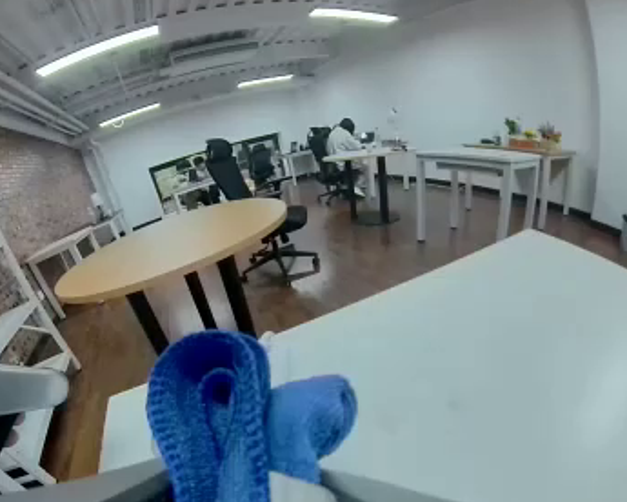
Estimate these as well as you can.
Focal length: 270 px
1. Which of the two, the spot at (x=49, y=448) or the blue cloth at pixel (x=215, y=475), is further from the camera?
The spot at (x=49, y=448)
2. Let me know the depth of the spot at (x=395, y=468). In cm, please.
15.6 centimeters
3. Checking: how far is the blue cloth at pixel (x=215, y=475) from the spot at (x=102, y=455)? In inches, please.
8.6 inches
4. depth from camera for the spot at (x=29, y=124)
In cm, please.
246.4 centimeters
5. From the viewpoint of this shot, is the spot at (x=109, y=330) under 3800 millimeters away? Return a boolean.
True
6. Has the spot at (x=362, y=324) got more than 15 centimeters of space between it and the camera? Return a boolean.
True
